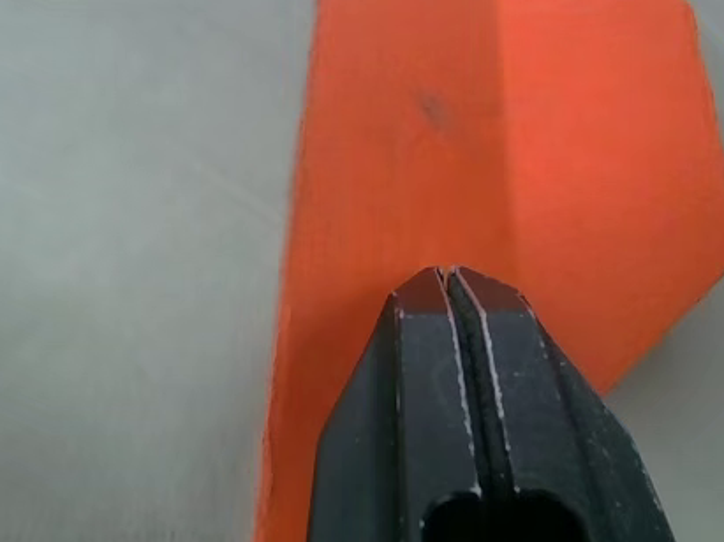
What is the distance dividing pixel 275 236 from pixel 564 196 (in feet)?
0.163

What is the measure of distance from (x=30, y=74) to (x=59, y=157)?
0.66 inches

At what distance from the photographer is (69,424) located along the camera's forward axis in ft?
0.291

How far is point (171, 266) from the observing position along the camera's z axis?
0.101 metres

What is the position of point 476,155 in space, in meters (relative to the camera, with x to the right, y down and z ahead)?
(0.020, -0.020, 0.120)

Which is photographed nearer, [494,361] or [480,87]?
[494,361]

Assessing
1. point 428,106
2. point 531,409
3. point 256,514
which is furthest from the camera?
point 428,106

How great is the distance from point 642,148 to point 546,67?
25 mm

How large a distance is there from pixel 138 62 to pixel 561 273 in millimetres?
78

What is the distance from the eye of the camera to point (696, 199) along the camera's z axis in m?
0.114

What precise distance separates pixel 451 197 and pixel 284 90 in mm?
35

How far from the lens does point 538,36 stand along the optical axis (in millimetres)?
136

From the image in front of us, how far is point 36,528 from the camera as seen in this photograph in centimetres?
8.3

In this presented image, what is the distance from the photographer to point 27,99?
10.8 cm

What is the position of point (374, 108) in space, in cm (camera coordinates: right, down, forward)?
(0.2, -2.8, 11.9)

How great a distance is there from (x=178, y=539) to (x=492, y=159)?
0.077 metres

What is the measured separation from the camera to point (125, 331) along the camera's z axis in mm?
95

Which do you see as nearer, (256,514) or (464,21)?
(256,514)

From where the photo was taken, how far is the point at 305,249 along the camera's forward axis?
0.349 feet

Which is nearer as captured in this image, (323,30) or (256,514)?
(256,514)

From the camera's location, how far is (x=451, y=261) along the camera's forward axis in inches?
4.28

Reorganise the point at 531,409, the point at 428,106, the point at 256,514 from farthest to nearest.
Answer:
the point at 428,106
the point at 256,514
the point at 531,409

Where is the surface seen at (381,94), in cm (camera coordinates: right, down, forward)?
(0.3, -3.1, 12.0)
